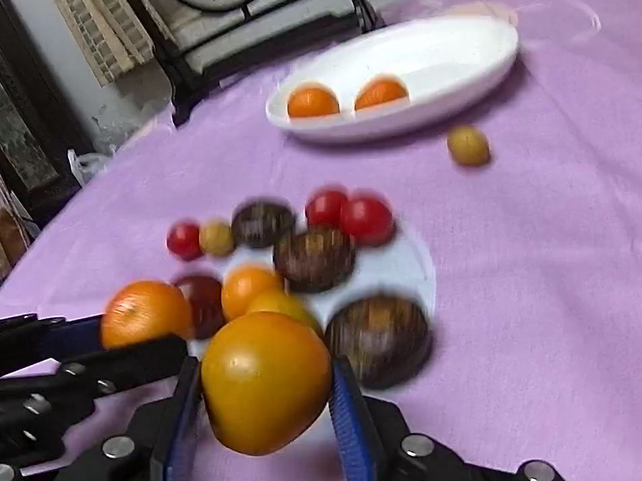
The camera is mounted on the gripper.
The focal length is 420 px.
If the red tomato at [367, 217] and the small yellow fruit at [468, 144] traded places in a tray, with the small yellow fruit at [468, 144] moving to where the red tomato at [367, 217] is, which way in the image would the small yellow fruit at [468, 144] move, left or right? left
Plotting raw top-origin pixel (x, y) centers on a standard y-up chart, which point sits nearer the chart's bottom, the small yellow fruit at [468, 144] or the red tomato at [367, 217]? the small yellow fruit
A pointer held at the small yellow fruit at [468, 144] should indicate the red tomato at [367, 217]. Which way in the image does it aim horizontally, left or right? left
